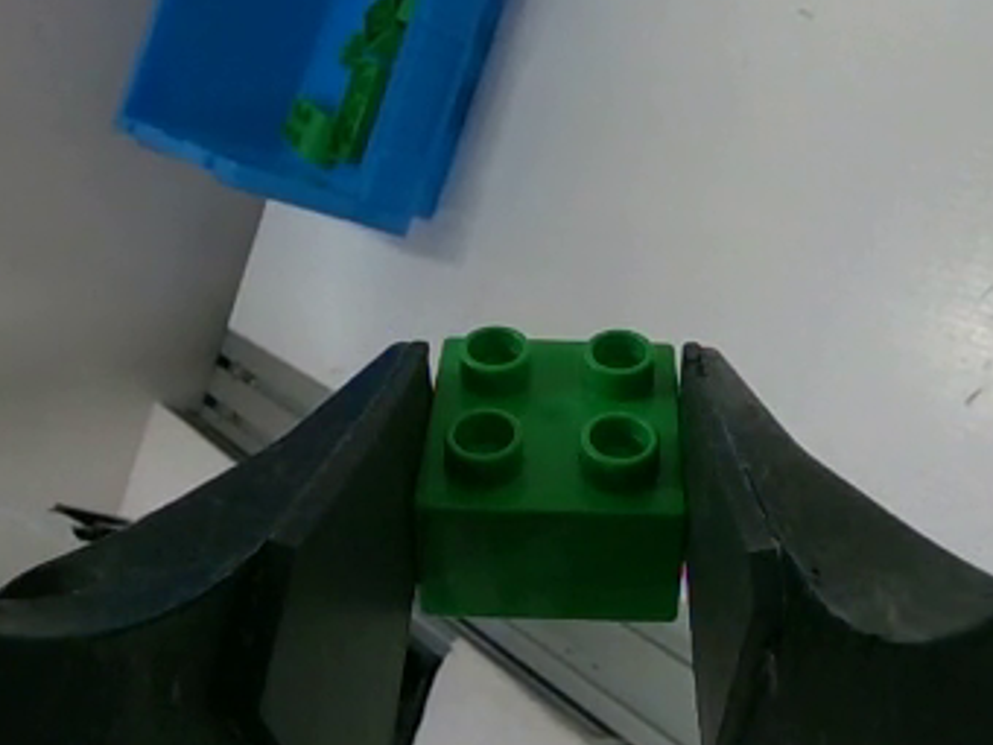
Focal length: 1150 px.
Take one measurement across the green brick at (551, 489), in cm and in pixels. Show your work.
Real size ≈ 3.5 cm
Opposite edges: (551, 343), (551, 617)
Apparent size = 617 − 343 = 274 px
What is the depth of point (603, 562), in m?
0.129
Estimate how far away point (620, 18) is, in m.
0.558
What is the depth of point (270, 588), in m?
0.076
